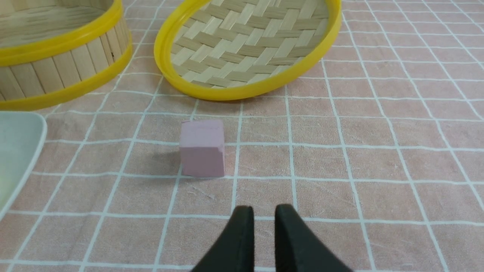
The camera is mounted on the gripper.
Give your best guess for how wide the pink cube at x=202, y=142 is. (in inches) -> 1.4 inches
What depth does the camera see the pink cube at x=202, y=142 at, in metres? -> 0.267 metres
